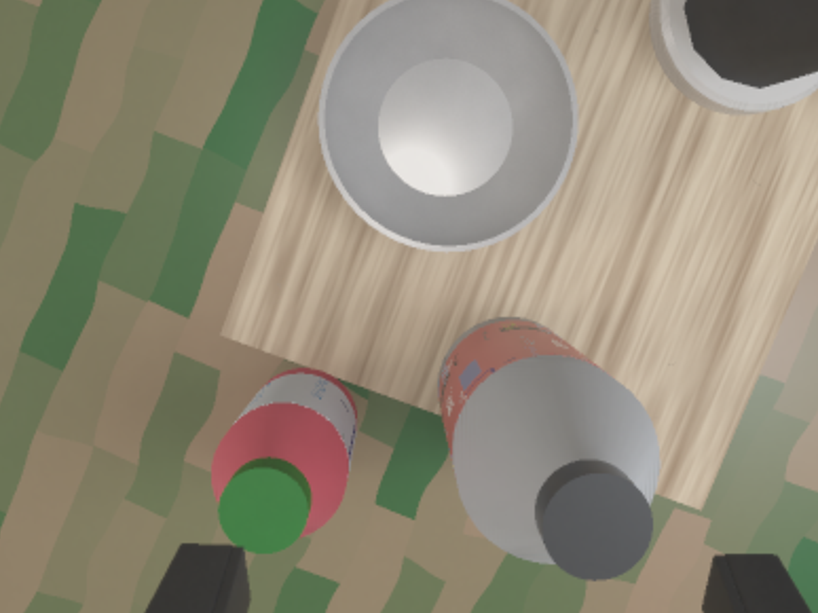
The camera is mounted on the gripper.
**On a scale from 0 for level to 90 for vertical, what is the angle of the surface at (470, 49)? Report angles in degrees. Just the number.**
44

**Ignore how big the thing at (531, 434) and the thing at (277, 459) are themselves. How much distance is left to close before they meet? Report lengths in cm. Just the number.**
4

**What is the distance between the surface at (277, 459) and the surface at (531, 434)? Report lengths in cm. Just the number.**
9

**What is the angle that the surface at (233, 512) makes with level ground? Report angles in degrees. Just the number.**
0

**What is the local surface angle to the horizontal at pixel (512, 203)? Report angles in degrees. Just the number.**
52

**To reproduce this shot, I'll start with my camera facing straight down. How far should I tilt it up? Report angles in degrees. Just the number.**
6

